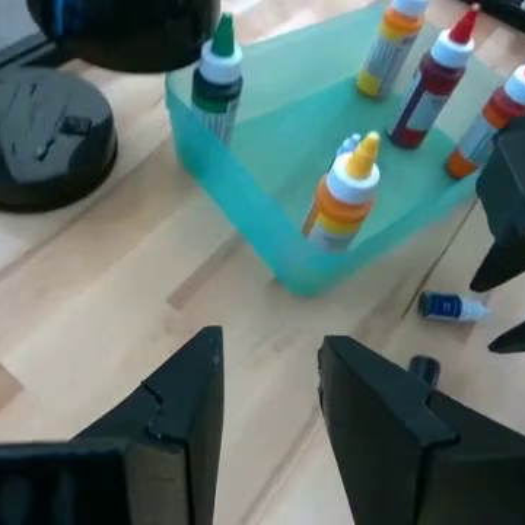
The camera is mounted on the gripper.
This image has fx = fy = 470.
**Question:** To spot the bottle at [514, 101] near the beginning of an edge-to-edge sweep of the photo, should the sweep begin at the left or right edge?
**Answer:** Right.

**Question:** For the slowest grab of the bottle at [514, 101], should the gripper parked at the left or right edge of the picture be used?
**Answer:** Left.

